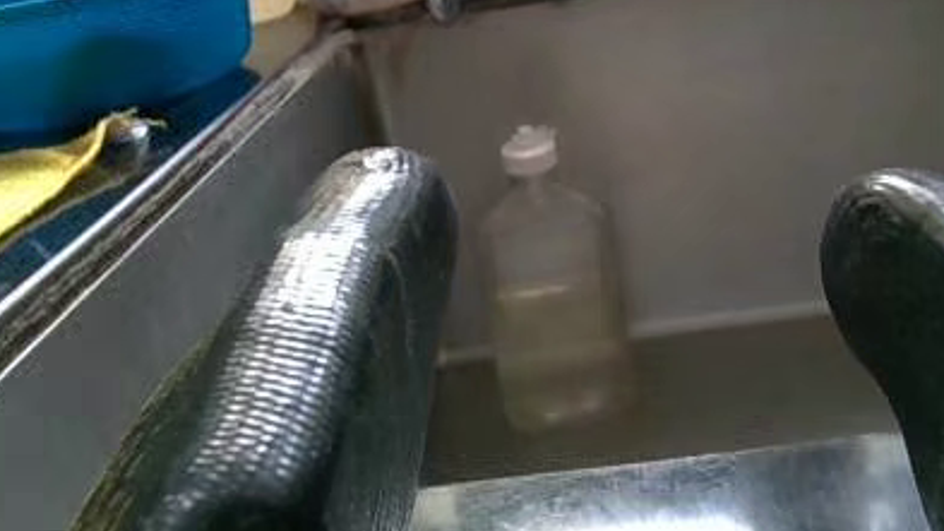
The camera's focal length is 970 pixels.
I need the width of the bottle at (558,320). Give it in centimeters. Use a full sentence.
A grasp on the bottle at (558,320) requires a jaw opening of about 7cm.
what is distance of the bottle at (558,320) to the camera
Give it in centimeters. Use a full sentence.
Measured from the camera, the bottle at (558,320) is 53cm away.
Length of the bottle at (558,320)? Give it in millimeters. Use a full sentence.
Judging from the image, the bottle at (558,320) is about 171mm long.
